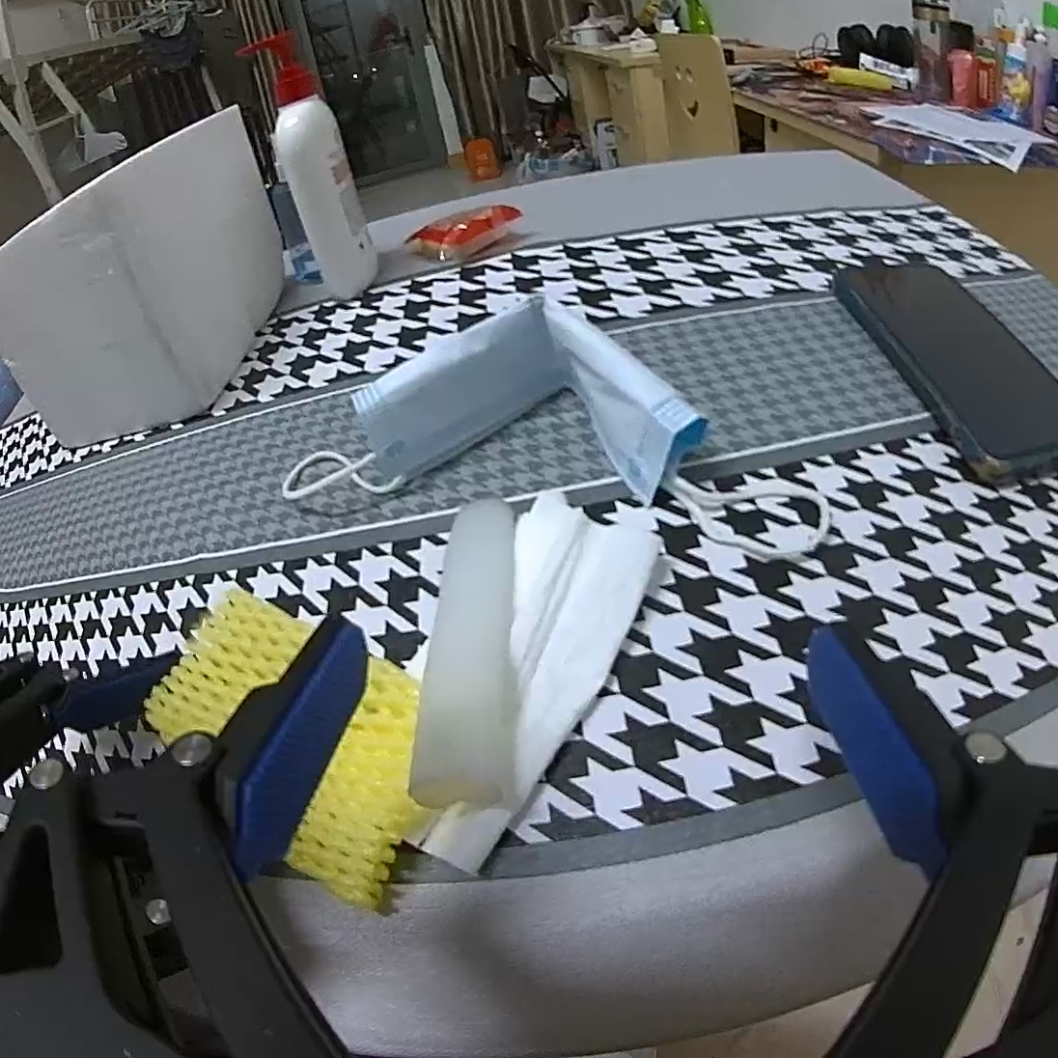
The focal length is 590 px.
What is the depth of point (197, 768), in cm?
6.4
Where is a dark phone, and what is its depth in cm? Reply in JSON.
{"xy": [962, 374], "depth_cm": 22.0}
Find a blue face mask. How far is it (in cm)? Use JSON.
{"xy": [528, 393], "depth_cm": 25.2}
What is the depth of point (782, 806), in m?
0.129
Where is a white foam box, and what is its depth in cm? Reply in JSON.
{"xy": [132, 306], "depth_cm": 24.8}
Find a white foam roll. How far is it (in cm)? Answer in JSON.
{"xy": [470, 654], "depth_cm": 15.7}
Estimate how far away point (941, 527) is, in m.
0.183
